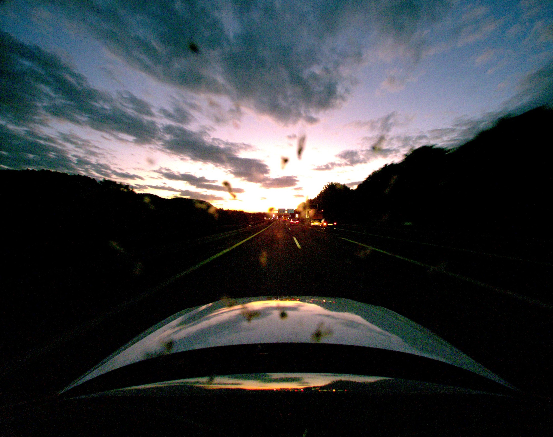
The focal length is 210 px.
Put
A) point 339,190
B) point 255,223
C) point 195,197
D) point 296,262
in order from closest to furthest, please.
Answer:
point 296,262
point 195,197
point 255,223
point 339,190

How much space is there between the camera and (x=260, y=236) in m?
18.6

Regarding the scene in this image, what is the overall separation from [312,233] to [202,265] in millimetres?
16332

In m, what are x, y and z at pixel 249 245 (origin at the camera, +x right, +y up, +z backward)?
(-1.87, -1.65, -12.39)

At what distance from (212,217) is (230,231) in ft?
5.59

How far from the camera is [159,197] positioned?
9.64m

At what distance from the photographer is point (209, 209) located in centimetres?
1192

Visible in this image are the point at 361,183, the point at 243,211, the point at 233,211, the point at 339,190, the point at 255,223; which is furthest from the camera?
the point at 339,190

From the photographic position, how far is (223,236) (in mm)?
12464

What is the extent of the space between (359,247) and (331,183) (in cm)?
6955

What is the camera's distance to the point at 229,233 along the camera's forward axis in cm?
1430

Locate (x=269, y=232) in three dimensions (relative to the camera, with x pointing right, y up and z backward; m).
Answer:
(-1.19, -1.73, -23.66)

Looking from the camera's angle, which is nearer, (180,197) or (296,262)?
(296,262)

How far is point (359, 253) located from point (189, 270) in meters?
6.66

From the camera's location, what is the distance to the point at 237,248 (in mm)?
10976

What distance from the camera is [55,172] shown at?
79070 mm

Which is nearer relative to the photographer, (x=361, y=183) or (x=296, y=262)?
(x=296, y=262)

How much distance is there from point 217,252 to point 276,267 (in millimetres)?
4396

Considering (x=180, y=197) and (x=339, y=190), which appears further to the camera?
(x=339, y=190)

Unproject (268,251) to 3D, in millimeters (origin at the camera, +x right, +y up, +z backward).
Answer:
(-572, -1617, -10012)

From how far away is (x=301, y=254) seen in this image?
29.4 feet

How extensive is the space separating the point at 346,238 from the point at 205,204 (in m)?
10.1

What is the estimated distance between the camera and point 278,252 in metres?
9.44
